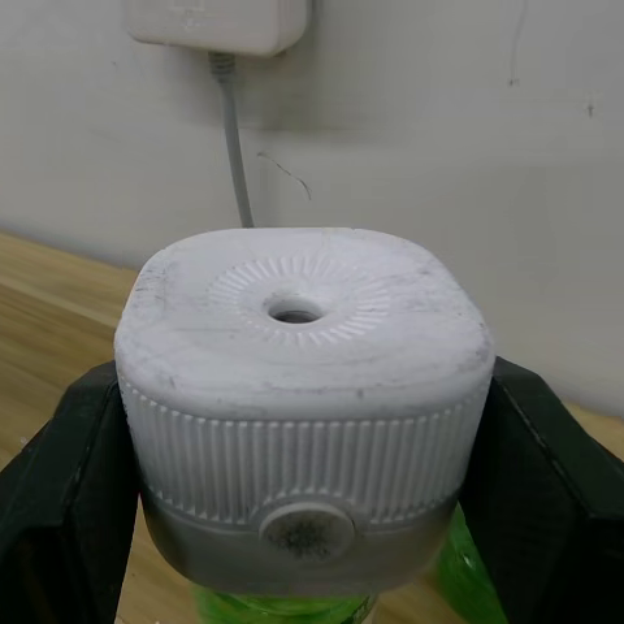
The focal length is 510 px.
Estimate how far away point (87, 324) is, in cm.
36.3
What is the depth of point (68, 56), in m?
0.296
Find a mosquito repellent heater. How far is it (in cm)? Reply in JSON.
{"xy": [300, 402], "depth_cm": 6.1}
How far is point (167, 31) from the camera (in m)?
0.210
